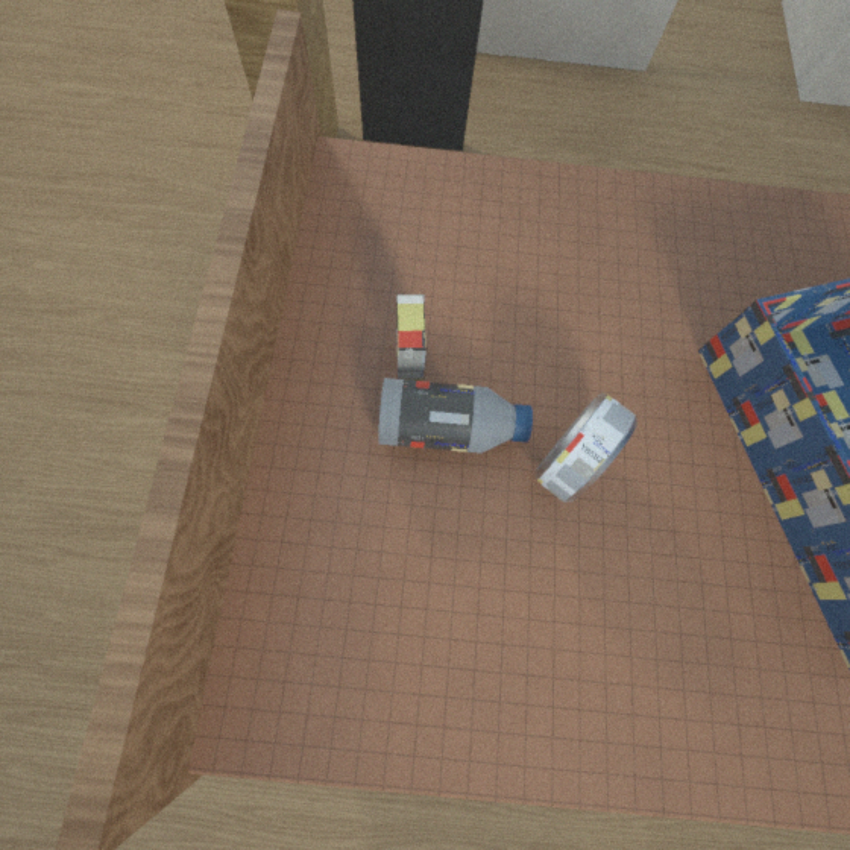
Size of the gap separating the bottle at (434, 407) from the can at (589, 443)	19 mm
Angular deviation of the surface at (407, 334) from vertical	90 degrees
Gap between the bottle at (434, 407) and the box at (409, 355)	9 mm
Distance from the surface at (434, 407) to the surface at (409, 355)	46 mm
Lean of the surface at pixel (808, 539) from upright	0 degrees
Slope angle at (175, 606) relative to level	90 degrees
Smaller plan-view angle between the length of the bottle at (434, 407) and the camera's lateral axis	4 degrees
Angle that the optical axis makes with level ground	71 degrees
